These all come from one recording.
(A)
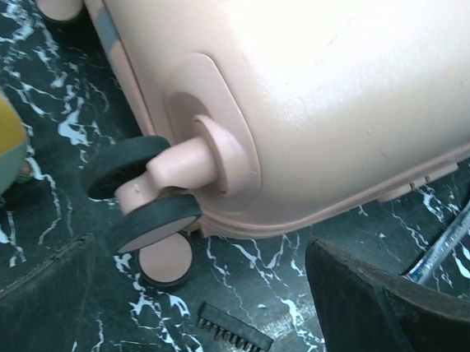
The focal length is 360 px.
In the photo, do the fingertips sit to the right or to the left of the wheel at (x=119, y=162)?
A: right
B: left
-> A
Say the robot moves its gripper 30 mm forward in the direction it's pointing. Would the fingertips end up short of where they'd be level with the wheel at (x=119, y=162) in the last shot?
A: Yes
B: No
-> A
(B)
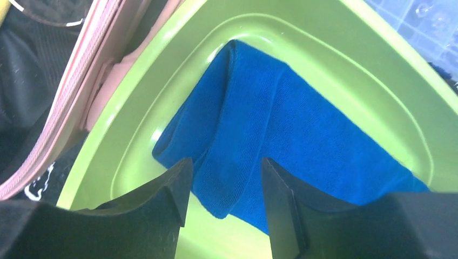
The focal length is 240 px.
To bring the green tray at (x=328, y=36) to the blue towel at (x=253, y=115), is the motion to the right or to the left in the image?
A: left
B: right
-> A
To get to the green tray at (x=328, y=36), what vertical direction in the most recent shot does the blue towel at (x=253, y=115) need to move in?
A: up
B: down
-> A
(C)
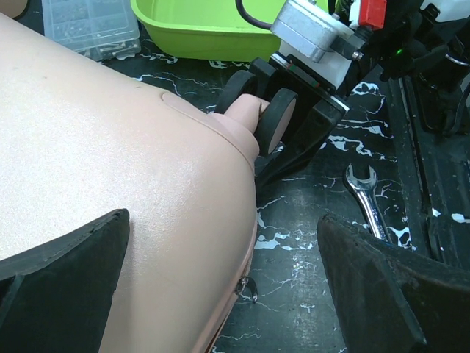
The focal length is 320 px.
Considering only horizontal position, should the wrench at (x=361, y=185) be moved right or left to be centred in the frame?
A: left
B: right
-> A
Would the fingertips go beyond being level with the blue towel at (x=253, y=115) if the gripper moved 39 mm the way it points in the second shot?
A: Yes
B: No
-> B
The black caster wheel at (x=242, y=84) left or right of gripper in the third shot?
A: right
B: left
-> A
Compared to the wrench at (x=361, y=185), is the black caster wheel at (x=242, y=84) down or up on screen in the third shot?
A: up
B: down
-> A
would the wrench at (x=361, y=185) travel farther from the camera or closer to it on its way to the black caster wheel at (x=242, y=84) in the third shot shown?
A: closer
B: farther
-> A
